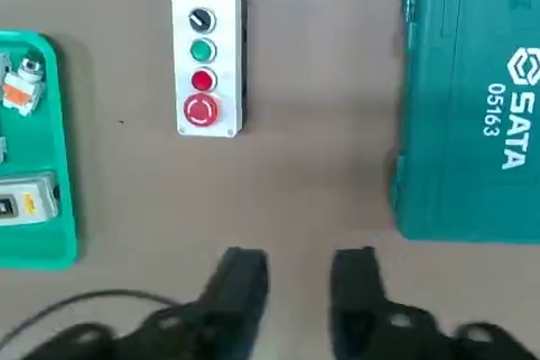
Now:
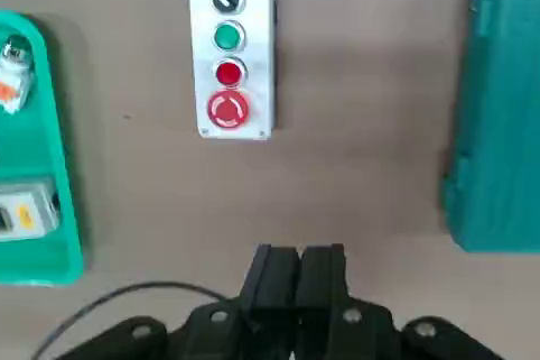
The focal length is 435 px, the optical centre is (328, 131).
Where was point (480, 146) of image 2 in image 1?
[412, 144]
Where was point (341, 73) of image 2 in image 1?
[300, 85]
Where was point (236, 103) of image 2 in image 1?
[208, 105]
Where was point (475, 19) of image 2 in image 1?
[406, 37]
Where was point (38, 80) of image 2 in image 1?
[48, 87]
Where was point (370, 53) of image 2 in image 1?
[324, 68]
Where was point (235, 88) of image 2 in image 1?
[207, 92]
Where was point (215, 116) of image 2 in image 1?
[190, 115]
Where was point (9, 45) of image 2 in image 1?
[27, 59]
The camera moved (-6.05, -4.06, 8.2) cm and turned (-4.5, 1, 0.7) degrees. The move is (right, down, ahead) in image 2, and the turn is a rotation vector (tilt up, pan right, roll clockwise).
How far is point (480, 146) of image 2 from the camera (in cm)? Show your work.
In image 1: (412, 144)
Lens distortion: small
With the camera's turn undone = (412, 144) rotated by (4.5, -1, -0.7) degrees = (404, 109)
Disparity in x = 404 - 480 = -76 px
Pixels from centre = 404 - 328 = 76 px
Depth = (focal length × move right - pixels from centre × move ahead) / disparity = (435 × (-6.05) - 76 × 8.2) / (-76) = (-2631.75 - 623.2) / (-76) = -3254.95 / (-76) = 42.8 cm
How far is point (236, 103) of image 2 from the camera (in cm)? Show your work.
In image 1: (208, 105)
Lens distortion: small
With the camera's turn undone = (208, 105) rotated by (4.5, -1, -0.7) degrees = (198, 72)
Disparity in x = 198 - 236 = -38 px
Pixels from centre = 198 - 328 = -130 px
Depth = (focal length × move right - pixels from centre × move ahead) / disparity = (435 × (-6.05) - (-130) × 8.2) / (-38) = (-2631.75 - (-1066)) / (-38) = -1565.75 / (-38) = 41.2 cm
